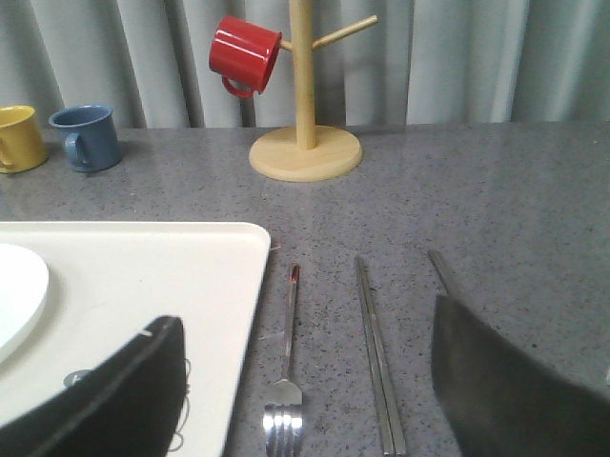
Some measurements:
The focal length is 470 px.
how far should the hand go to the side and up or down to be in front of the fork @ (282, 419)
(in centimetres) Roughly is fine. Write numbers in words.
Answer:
two centimetres left / fifteen centimetres down
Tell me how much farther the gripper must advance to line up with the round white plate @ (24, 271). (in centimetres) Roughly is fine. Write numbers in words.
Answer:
twenty-eight centimetres
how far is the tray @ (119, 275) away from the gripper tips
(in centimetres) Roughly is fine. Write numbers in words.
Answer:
thirty-five centimetres
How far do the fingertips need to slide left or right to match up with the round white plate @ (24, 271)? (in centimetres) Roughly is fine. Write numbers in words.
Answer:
twenty-five centimetres left
